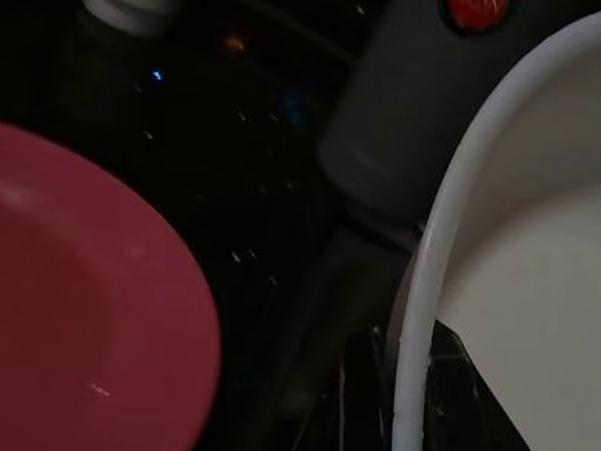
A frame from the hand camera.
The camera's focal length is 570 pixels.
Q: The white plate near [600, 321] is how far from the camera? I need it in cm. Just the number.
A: 12.9
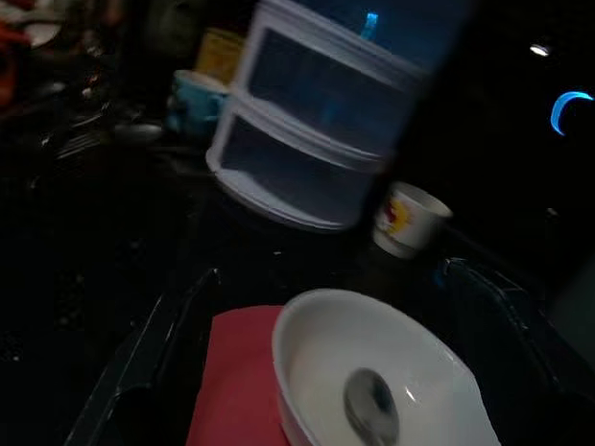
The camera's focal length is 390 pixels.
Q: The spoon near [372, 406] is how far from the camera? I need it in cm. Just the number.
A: 25.2
